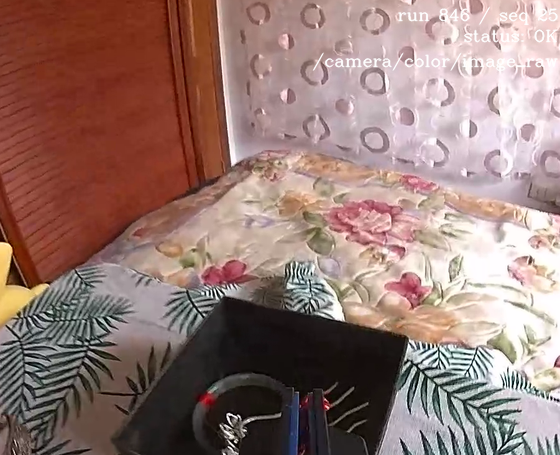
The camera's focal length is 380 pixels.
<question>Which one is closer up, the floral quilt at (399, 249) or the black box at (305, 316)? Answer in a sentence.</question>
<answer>The black box is closer to the camera.</answer>
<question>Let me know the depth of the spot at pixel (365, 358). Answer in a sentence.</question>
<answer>It's 8.6 in away.</answer>
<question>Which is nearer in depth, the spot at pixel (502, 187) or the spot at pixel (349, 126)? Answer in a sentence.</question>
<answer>The spot at pixel (502, 187) is closer.</answer>
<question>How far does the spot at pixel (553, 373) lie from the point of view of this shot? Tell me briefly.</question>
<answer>Estimated at 20.5 in.</answer>
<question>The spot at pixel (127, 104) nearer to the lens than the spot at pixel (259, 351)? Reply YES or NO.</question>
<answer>NO</answer>
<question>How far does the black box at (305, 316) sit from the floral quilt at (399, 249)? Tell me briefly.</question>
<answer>Straight line: 29.0 in.</answer>
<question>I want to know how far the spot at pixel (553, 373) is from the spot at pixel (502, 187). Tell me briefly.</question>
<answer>About 56.9 in apart.</answer>
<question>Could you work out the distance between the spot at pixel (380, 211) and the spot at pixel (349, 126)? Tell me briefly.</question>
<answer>Around 40.7 in, point to point.</answer>
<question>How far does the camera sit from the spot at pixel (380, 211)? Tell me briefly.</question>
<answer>43.4 in from the camera.</answer>
